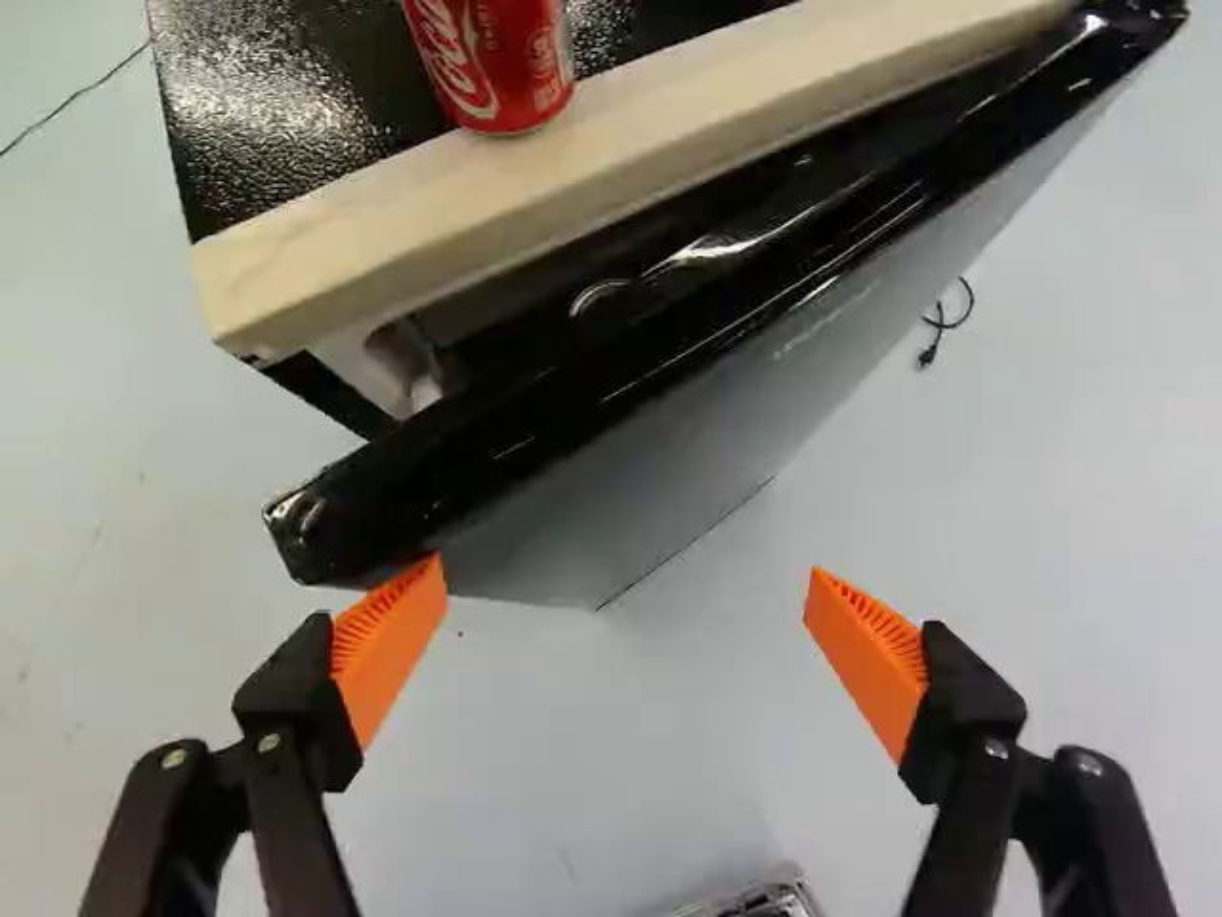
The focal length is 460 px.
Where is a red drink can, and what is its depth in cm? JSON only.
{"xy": [493, 58], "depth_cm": 16.0}
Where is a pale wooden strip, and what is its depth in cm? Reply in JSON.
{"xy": [632, 153], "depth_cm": 18.4}
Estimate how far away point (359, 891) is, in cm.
74.2
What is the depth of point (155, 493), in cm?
98.1
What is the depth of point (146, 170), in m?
1.288
